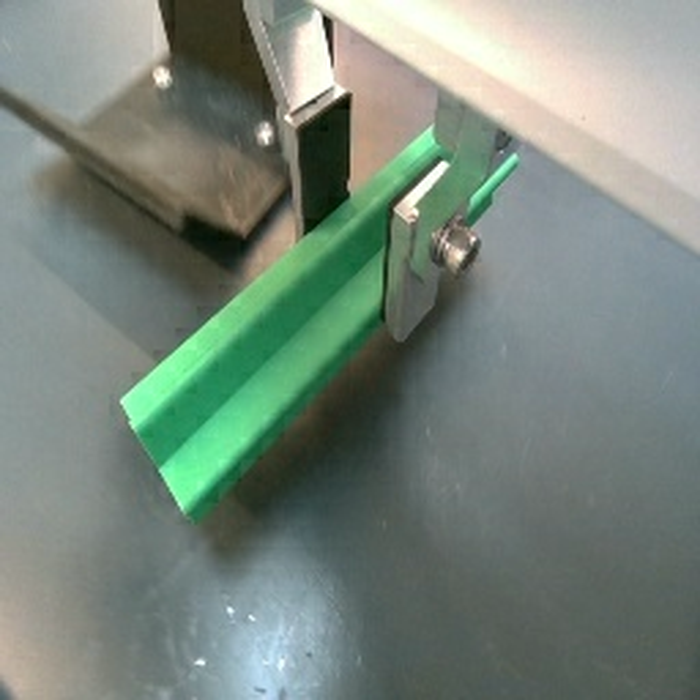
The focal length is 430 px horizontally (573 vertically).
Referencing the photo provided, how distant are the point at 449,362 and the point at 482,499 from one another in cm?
4.3

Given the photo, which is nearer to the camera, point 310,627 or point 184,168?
point 310,627

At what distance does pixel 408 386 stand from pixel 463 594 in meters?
0.059

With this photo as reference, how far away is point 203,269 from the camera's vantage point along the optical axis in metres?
0.195

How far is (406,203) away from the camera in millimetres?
118

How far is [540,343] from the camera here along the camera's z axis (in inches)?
6.94

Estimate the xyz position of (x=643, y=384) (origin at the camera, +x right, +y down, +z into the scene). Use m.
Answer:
(0.120, 0.010, 0.168)

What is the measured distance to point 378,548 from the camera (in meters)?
0.141

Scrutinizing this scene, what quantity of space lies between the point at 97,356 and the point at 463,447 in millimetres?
149

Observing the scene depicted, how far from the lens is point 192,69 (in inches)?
9.98

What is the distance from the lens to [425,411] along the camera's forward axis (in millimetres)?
163

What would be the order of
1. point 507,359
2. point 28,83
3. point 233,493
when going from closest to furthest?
point 233,493 → point 507,359 → point 28,83

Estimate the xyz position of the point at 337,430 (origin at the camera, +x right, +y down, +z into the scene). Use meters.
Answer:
(-0.002, 0.023, 0.160)

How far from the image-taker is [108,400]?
0.166 meters

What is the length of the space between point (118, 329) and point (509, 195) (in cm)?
19.1

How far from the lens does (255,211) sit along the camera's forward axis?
20.1 cm

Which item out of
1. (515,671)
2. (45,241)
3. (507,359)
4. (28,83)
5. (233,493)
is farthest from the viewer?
(28,83)

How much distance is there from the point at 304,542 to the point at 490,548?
62 mm

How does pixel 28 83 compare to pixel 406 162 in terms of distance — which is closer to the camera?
pixel 406 162

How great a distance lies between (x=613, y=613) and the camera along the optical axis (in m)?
0.132

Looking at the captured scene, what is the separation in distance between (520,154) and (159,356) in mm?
198

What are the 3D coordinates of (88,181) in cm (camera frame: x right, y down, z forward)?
(-13.3, -6.6, 22.2)
